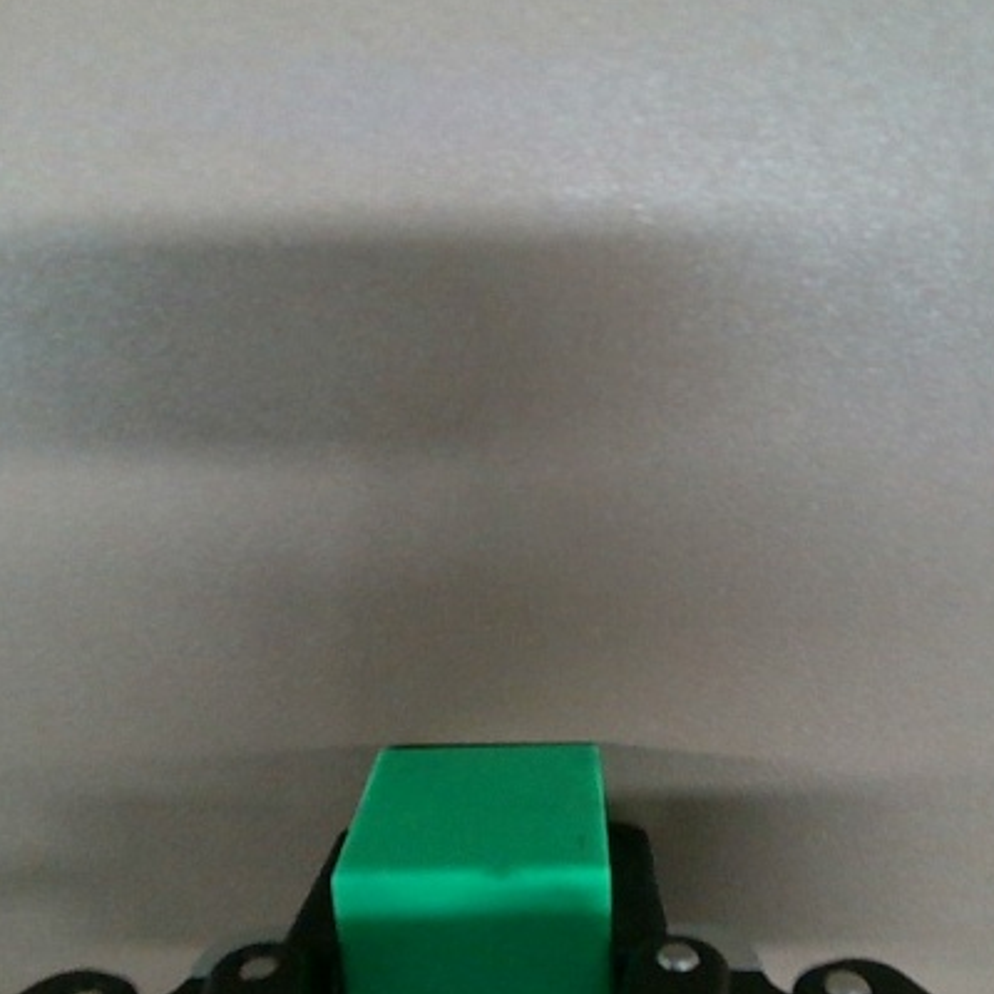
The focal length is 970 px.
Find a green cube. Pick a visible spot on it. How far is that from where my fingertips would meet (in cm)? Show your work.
Where the fingertips would meet: pixel (492, 880), depth ≈ 16.4 cm
Green cube: pixel (475, 923), depth ≈ 12.0 cm
Ahead = object depth − fingertip depth = 12.0 − 16.4 = -4.4 cm
Right of the fingertips ≈ 0.1 cm
Down from the fingertips ≈ -1.1 cm
Distance = √(ahead² + right² + down²) = √((-4.4)² + 0.1² + (-1.1)²) = 4.5 cm
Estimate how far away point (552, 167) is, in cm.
12.7
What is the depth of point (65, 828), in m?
0.156
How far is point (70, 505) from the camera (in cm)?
14.2
